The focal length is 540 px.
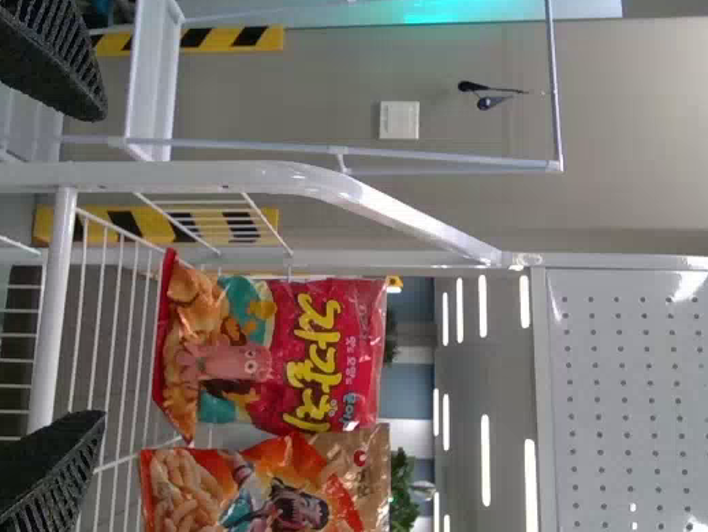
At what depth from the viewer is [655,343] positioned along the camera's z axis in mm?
536

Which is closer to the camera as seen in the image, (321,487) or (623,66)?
(321,487)

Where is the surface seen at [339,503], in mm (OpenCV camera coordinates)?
(-12, 201, 453)

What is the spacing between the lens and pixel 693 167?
5.122ft

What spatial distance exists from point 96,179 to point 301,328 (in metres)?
0.226

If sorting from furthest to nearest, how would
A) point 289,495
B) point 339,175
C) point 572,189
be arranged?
point 572,189 > point 289,495 > point 339,175

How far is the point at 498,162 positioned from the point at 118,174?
1.197 metres

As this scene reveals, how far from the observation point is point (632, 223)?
154.5 cm

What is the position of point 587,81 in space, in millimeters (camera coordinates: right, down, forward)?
(701, -557, 1644)

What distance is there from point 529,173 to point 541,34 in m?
0.459

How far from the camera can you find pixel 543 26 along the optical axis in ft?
5.534

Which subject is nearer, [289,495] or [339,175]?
[339,175]

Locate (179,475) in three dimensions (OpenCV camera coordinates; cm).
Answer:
(-14.2, 17.1, 43.0)

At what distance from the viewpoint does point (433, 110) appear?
1657 mm

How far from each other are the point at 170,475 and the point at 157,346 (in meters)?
0.106

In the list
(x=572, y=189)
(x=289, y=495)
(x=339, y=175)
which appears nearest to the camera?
(x=339, y=175)

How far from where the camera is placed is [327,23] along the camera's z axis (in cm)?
174.7

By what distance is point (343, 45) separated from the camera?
67.70 inches

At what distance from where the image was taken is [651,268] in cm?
54.5

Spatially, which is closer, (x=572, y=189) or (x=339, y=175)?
(x=339, y=175)

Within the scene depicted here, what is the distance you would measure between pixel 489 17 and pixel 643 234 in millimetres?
811

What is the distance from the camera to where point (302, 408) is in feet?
1.528

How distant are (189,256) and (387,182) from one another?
1.121m
